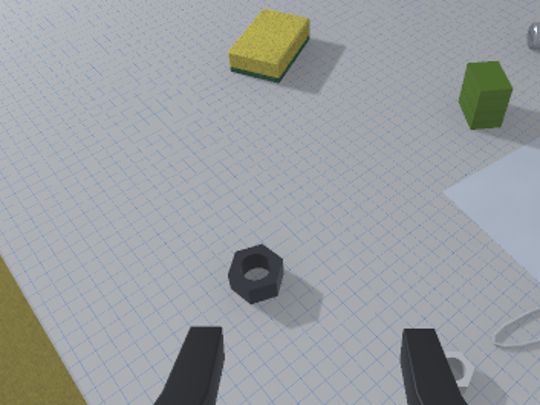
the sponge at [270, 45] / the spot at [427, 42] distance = 0.190 metres
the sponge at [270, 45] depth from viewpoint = 0.620 metres
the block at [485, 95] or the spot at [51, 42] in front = the block at [485, 95]
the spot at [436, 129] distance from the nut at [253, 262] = 0.239 metres
